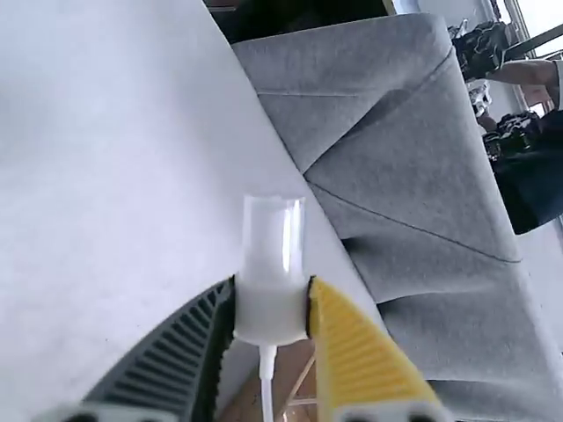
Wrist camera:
The distance from the camera to point (107,286) comes out to 23.8 cm.
The real-world distance between point (291,102) and point (73,208) is approximately 24.0 cm.
The estimated depth of point (482,339) from the camera is 37.9 cm.
The estimated depth of point (73,208) from the camera is 23.7 cm.
The estimated depth of point (291,102) from the camera is 40.4 cm.
The scene depth at point (98,351) is 22.2 cm.
The depth of point (153,215) is 28.1 cm.
